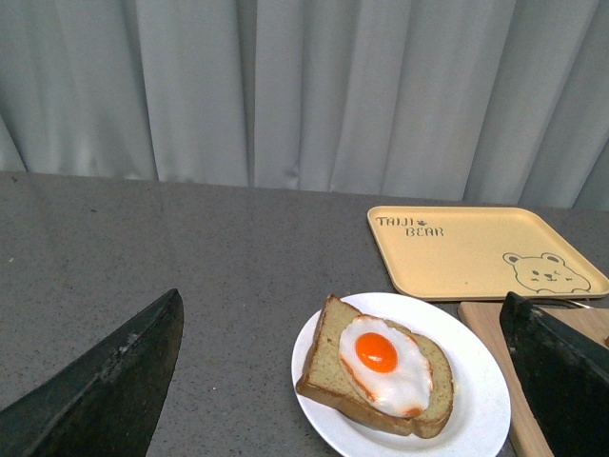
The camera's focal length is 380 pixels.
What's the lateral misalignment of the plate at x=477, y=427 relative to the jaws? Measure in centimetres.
Right 14.1 centimetres

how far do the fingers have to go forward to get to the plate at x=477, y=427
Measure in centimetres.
Approx. 12.0 centimetres

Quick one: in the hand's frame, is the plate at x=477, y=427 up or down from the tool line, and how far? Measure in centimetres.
Down 24.3 centimetres

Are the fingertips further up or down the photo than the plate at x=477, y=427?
Up

